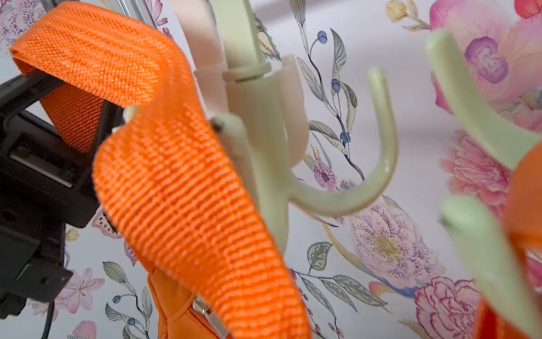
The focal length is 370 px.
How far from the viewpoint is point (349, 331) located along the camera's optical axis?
0.592 metres

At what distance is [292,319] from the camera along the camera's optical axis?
0.076 m

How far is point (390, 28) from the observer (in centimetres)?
28.8

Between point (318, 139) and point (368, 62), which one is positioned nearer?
point (368, 62)

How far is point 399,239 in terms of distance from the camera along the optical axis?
0.405m

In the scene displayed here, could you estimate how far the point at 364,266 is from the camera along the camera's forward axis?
1.573 feet

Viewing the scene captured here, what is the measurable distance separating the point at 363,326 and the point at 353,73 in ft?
1.194

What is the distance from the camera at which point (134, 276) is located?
25.05 inches

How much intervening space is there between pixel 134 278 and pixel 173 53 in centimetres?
60.5

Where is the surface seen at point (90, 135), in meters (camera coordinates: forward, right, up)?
(0.172, -0.085, 0.016)

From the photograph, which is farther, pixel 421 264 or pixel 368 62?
pixel 421 264

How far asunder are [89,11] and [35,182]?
0.078 meters

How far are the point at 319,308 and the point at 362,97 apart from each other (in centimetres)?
39.8

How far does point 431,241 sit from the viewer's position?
37.1cm

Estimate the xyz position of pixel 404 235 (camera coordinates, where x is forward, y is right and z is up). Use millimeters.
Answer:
(395, 140, -62)

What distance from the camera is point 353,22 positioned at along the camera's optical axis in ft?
1.022

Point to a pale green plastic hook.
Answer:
(332, 196)
